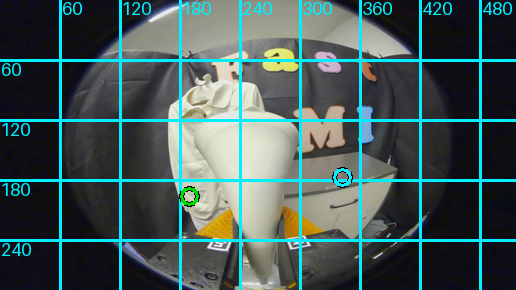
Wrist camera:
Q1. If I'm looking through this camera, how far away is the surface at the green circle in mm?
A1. It's roughly 448 mm from the lens.

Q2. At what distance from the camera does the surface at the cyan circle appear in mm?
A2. Looks like 369 mm.

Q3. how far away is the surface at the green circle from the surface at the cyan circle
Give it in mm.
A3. Roughly 591 mm.

